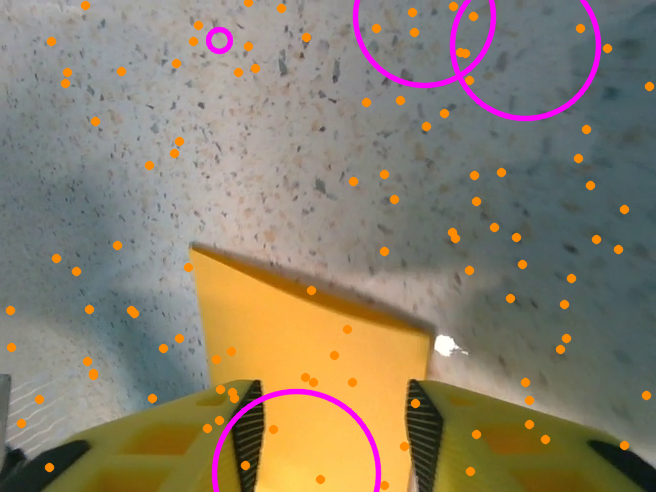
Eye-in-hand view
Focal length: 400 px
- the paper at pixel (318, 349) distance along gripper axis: 3.3 centimeters
